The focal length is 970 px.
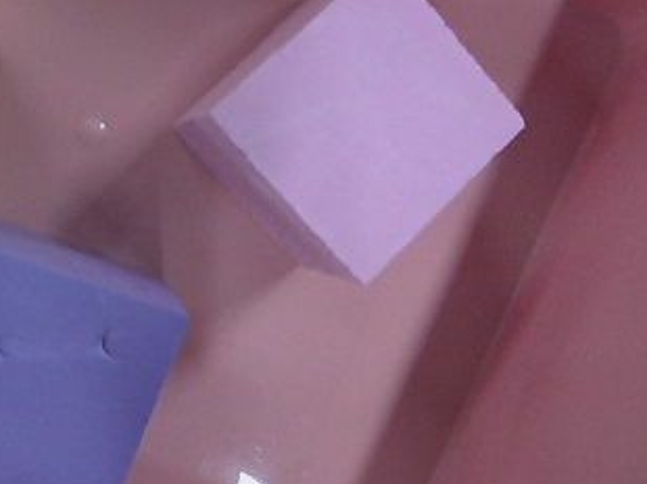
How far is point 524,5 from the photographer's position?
0.327 meters

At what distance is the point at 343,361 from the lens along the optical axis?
12.65 inches

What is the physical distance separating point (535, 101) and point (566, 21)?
29mm

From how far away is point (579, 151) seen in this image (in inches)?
13.25

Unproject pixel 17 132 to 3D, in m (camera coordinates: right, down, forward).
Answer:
(-0.092, -0.033, 0.286)

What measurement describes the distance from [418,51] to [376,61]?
0.012 meters

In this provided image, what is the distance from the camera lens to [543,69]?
0.331m

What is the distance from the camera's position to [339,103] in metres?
0.248

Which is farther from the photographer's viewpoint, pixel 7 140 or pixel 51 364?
pixel 7 140

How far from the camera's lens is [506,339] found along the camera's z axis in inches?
13.01

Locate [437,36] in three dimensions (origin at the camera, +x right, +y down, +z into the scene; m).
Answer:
(0.030, -0.054, 0.254)

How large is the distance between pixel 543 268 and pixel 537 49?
0.242ft

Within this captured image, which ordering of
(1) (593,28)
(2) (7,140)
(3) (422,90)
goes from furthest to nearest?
(1) (593,28) > (2) (7,140) > (3) (422,90)

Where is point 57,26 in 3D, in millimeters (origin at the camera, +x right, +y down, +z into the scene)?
(-80, -65, 286)

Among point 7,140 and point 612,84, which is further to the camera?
point 612,84

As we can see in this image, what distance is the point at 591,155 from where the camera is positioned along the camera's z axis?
0.332 m

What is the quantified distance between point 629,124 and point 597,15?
4.1 centimetres

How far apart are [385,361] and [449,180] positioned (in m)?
0.088

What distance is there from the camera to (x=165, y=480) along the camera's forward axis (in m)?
0.309

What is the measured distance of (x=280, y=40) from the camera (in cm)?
25.9

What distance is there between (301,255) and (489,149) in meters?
0.069

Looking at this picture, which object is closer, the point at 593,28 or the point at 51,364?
the point at 51,364

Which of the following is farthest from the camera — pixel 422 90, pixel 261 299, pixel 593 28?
pixel 593 28
